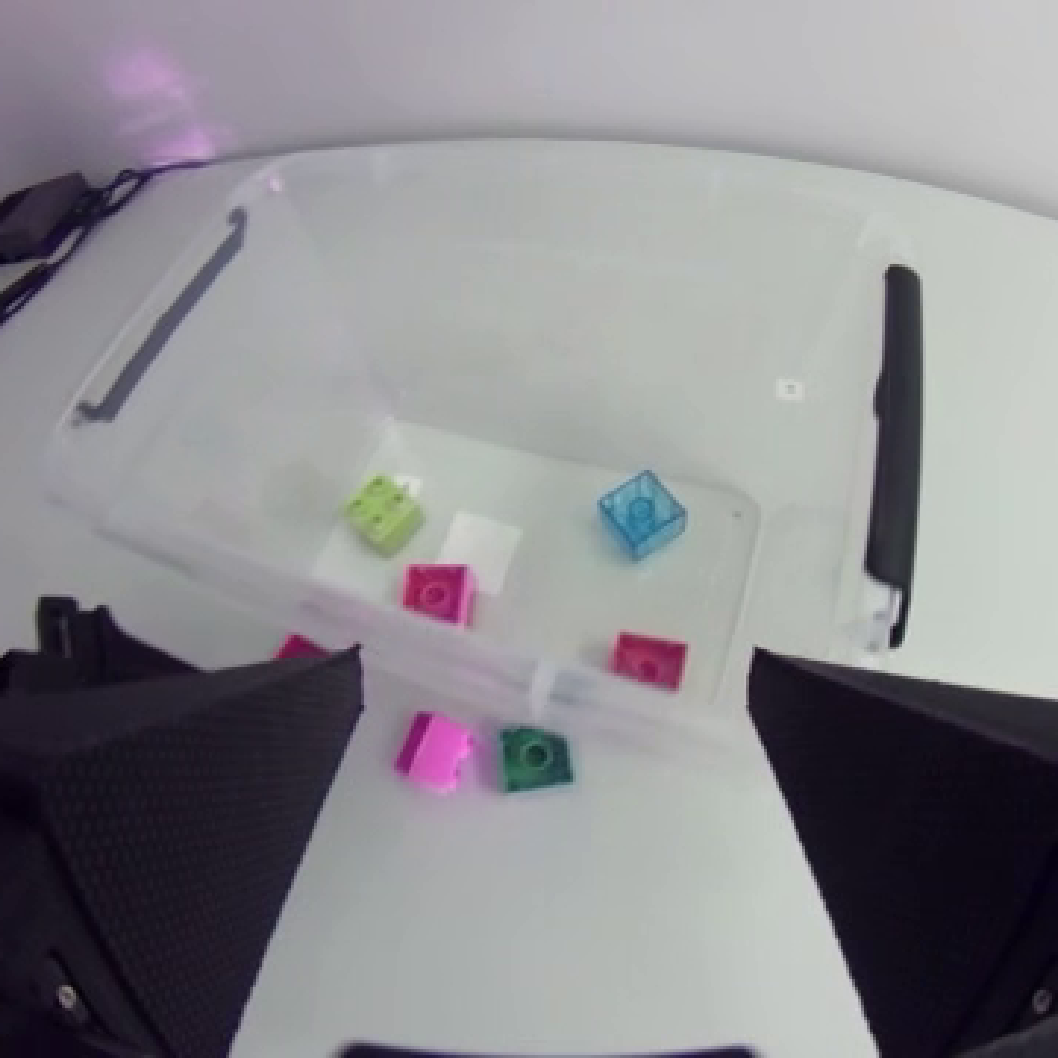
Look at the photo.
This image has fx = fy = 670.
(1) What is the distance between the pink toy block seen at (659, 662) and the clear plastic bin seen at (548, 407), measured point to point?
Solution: Approx. 142 mm.
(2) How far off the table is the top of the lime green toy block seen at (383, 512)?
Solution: Approx. 24 mm.
